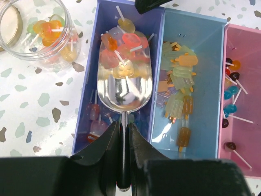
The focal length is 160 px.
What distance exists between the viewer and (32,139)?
21.5 cm

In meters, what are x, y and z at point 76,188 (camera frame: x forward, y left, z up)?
(0.043, 0.015, -0.024)

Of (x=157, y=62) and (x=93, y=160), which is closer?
(x=93, y=160)

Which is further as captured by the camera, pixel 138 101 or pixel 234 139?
pixel 234 139

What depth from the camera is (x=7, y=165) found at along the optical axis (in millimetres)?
32

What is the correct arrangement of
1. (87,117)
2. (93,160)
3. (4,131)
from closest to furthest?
(93,160)
(87,117)
(4,131)

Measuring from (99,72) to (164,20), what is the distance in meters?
0.101

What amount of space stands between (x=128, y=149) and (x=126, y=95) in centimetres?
6.3

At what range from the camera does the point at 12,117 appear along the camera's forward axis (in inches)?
8.46

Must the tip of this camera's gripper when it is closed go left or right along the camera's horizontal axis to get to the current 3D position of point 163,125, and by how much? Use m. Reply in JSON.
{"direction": "right", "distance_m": 0.053}

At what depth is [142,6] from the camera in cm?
16.4

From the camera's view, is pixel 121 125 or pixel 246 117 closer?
pixel 121 125

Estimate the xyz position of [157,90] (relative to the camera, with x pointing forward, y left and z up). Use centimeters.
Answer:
(16.7, -2.5, 1.0)

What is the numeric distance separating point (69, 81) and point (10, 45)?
3.72 inches

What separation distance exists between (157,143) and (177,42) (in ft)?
0.489

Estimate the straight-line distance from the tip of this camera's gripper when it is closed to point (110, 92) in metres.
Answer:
0.039

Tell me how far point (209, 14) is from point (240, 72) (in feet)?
0.367

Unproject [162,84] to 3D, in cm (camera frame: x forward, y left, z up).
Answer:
(22.8, -4.3, 2.2)

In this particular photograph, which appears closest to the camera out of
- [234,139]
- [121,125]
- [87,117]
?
[121,125]

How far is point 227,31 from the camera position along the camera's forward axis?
188 millimetres

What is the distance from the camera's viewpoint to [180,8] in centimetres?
26.1

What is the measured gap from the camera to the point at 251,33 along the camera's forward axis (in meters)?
0.187

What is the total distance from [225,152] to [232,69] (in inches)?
5.02

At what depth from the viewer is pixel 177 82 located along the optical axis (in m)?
0.232

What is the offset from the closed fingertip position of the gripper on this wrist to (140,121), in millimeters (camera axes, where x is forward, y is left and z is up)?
(49, -17, -2)

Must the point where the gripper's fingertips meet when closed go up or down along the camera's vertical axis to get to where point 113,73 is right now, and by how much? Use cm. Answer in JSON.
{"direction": "up", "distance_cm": 5.3}

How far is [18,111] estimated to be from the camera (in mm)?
217
